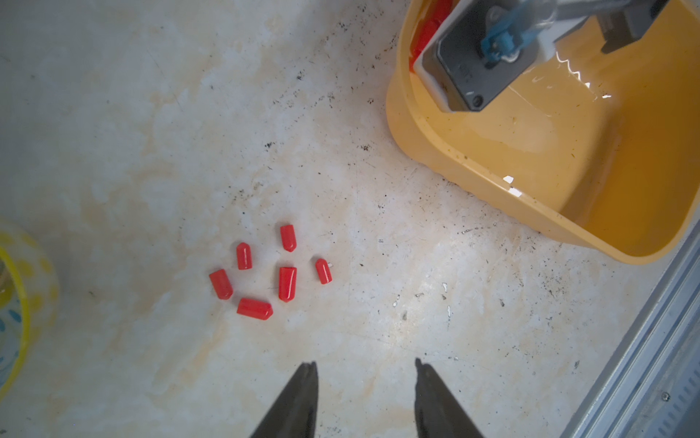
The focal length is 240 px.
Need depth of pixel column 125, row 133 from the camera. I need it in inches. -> 6.2
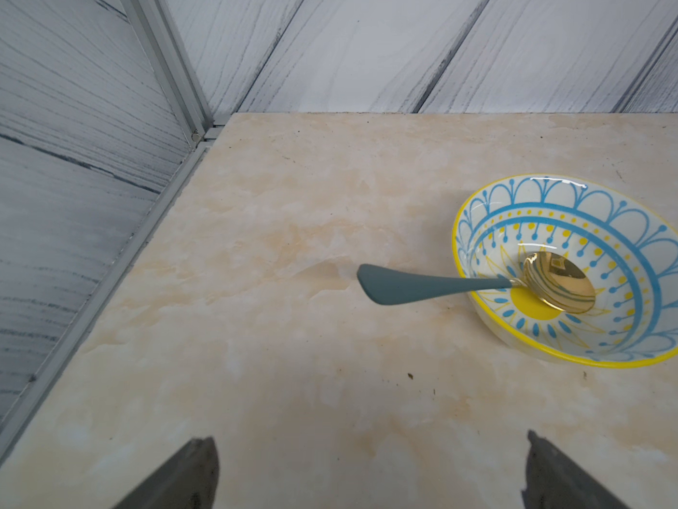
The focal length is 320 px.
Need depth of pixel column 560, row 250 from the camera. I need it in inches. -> 7.9
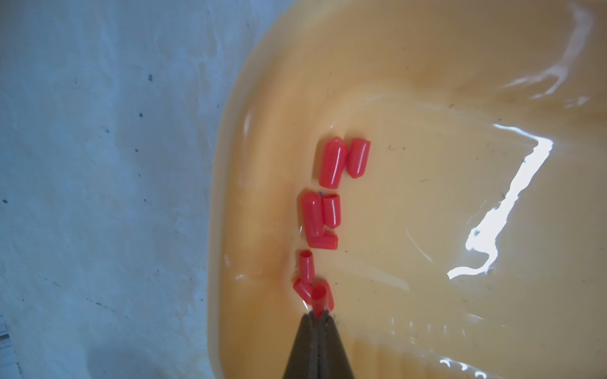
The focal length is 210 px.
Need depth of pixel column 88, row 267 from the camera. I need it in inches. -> 7.2
